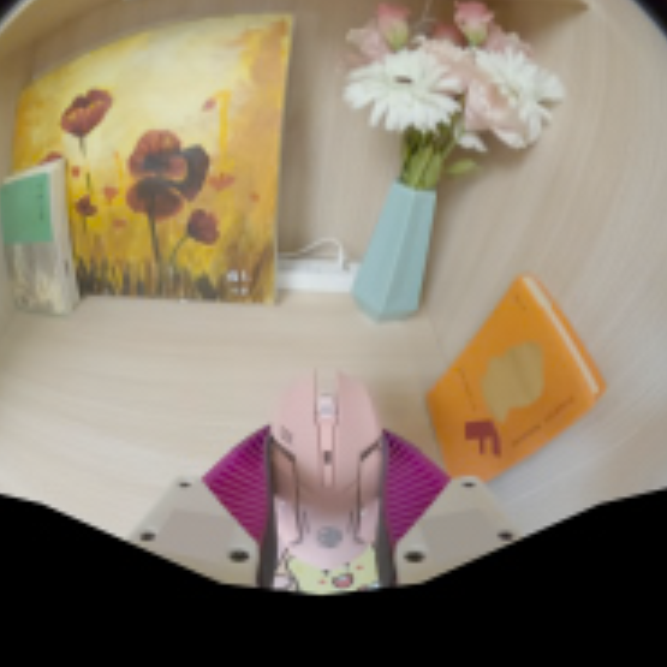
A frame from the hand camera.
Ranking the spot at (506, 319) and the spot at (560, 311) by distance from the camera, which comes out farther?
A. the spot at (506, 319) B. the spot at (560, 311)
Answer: A
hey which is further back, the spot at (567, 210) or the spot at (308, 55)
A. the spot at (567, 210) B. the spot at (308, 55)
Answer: B
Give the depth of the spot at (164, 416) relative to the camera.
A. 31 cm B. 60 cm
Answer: A
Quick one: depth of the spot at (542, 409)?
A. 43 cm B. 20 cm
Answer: B
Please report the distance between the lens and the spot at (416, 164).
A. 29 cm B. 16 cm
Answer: A
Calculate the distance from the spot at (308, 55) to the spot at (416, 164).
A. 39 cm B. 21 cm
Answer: B
